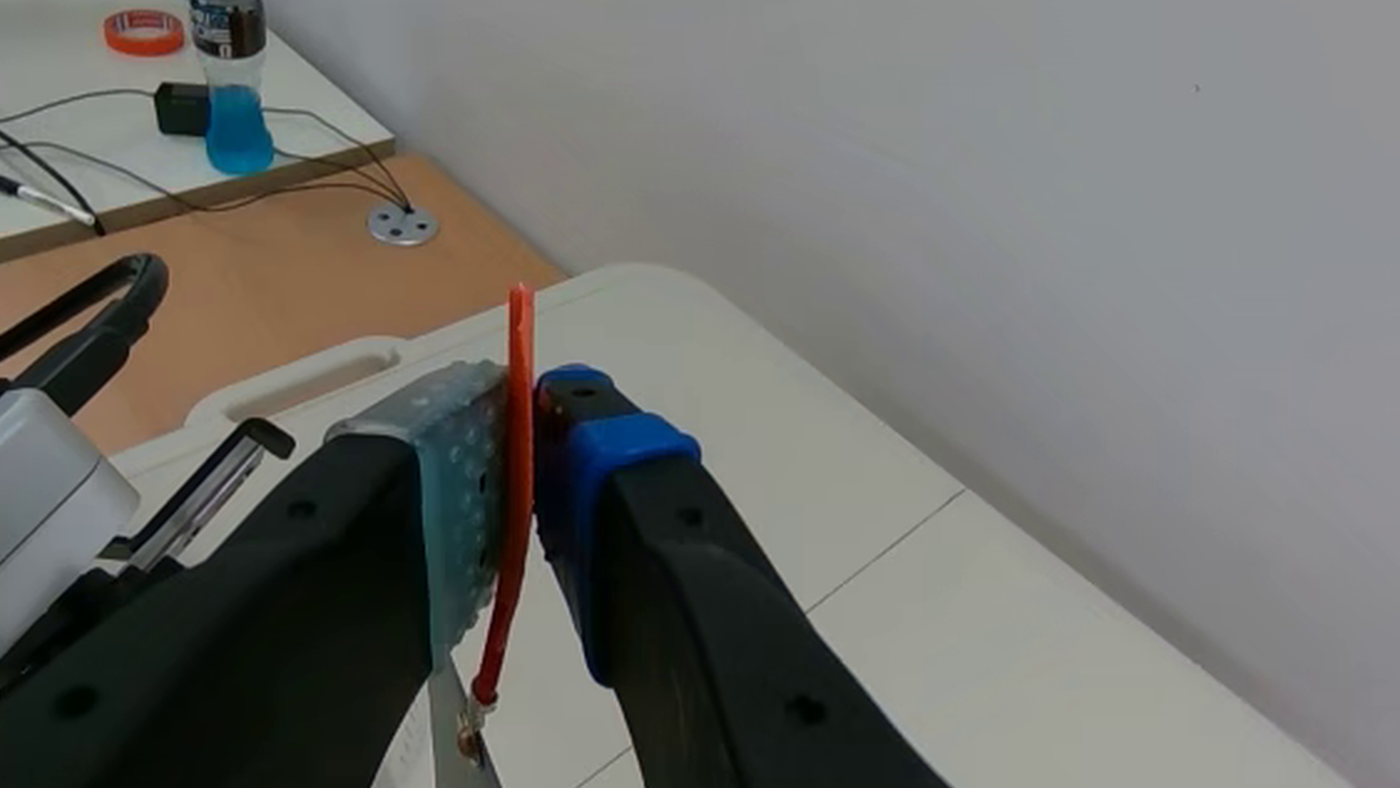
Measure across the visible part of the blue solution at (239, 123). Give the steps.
Physical size ≈ 9.0 cm
Opposite edges: (239, 85), (239, 172)
Size in pixels = 172 - 85 = 87 px
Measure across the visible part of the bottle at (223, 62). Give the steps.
Physical size ≈ 5.7 cm
Opposite edges: (202, 64), (262, 59)
Size in pixels = √((262 - 202)² + (64 - 59)²) = 60 px
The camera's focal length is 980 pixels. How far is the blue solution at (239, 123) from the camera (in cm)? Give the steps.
Depth = focal length × physical size / size in pixels = 980 × 9.0 / 87 = 101.4 cm
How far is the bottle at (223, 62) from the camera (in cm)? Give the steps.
Depth = focal length × physical size / size in pixels = 980 × 5.7 / 60 = 93.1 cm
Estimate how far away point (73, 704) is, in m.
0.063
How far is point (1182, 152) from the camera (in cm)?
54.3
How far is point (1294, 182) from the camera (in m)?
0.509
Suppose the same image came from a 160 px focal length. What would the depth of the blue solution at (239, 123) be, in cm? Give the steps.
Depth = focal length × physical size / size in pixels = 160 × 9.0 / 87 = 16.6 cm
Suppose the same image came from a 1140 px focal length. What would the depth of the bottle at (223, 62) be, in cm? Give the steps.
Depth = focal length × physical size / size in pixels = 1140 × 5.7 / 60 = 108.3 cm
